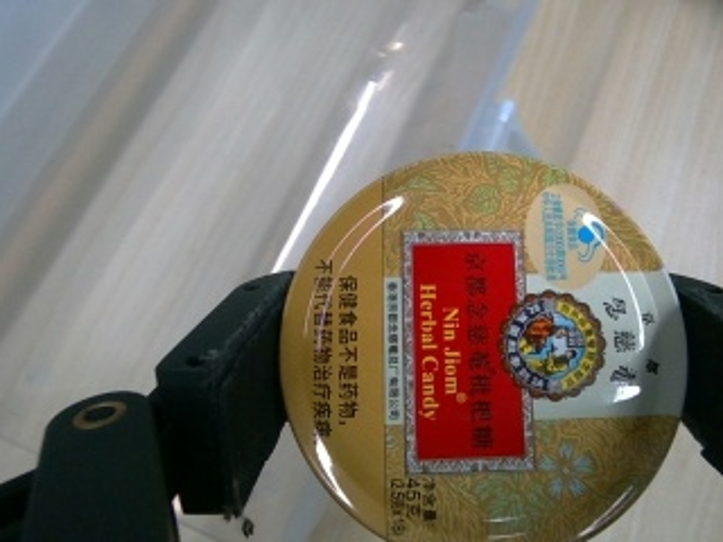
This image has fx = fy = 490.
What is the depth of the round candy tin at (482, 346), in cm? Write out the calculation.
Real size ≈ 6.6 cm
Edge pixels: (283, 346), (683, 346)
Apparent size = 683 - 283 = 400 px
Depth = focal length · real size / apparent size = 490 · 6.6 / 400 = 8.1 cm
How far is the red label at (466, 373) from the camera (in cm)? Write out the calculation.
Real size ≈ 3.4 cm
Edge pixels: (462, 245), (470, 457)
Apparent size = √((470 - 462)² + (457 - 245)²) = 212 px
Depth = focal length · real size / apparent size = 490 · 3.4 / 212 = 7.9 cm
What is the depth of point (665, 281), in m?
0.082
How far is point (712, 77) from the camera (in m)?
0.271
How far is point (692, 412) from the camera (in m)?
0.086
